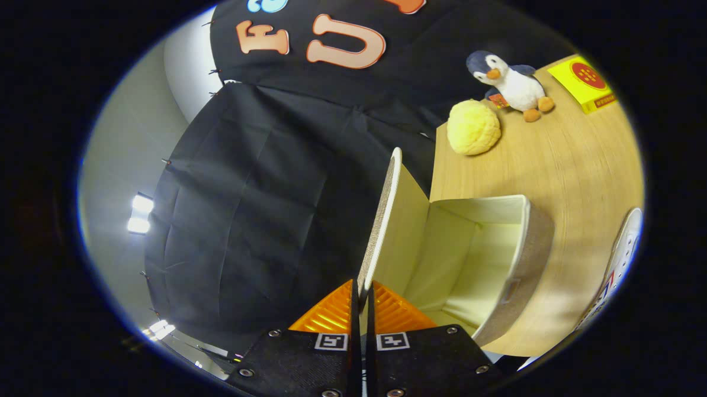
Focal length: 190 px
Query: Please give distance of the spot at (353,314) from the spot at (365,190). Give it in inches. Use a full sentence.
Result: In the real scene, the spot at (353,314) and the spot at (365,190) are separated by 37.0 inches, point to point.
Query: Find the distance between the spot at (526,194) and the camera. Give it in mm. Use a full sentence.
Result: The z-distance from the camera to the spot at (526,194) is 293 millimetres.
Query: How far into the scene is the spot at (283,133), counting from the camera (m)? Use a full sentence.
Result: Along the camera's viewing axis, the spot at (283,133) is 0.937 metres out.
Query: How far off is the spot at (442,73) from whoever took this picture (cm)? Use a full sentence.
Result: Relative to the camera, the spot at (442,73) sits at a depth of 54.5 centimetres.
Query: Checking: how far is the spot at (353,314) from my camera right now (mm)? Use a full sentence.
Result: From where the picture was taken, the spot at (353,314) is about 92 millimetres away.
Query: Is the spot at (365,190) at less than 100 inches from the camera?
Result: yep
